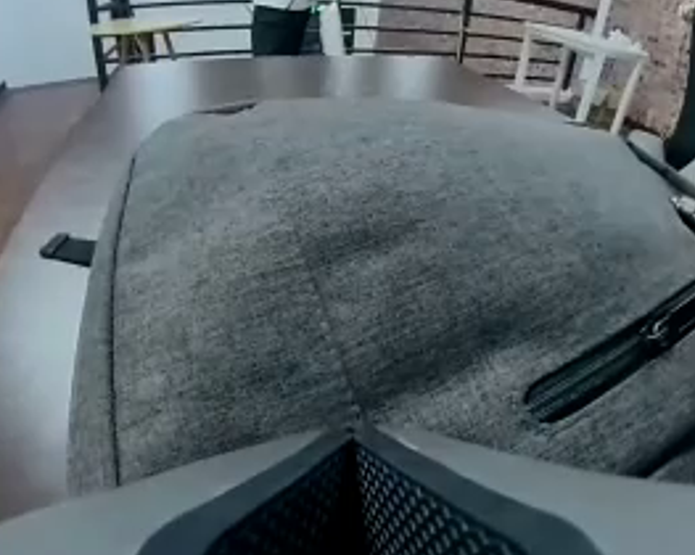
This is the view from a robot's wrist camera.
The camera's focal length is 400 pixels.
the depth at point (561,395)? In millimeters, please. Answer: Approx. 108 millimeters.
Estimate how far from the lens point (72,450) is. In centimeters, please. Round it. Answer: Approx. 11 centimeters.
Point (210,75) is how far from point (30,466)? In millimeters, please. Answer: Approx. 697 millimeters.
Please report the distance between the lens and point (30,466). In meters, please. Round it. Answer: Approx. 0.17 meters.
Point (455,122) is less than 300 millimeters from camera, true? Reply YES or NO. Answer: YES.
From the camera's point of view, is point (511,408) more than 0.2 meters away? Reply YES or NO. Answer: NO.
